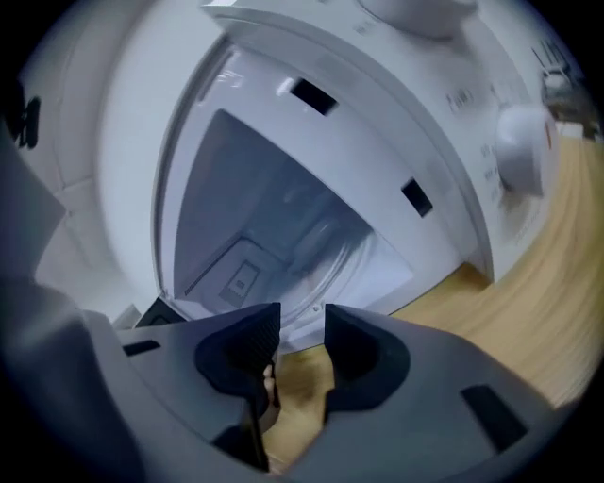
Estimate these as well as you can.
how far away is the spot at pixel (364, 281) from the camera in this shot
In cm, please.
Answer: ~12.8 centimetres
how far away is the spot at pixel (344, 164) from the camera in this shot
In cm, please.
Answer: ~6.5 centimetres
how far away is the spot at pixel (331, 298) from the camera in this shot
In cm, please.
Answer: ~15.5 centimetres
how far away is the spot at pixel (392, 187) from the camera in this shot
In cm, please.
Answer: ~6.5 centimetres
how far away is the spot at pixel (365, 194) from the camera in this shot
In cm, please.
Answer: ~7.0 centimetres
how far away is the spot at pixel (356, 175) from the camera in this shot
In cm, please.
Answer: ~6.6 centimetres
